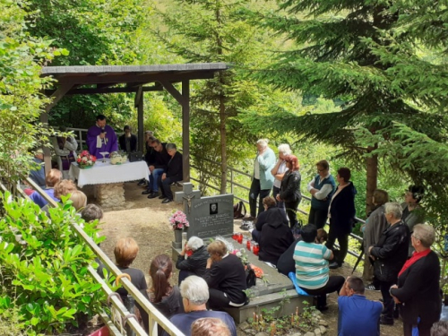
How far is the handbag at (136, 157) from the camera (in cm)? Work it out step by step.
Opposite edges: (128, 156), (143, 156)
Real size ~ 39.3 cm
Size in the image = 143 - 128 = 15 px
Focal length ~ 520 px
Distance from the camera = focal length * real size / size in the image = 520 * 39.3 / 15 = 1362.4 cm
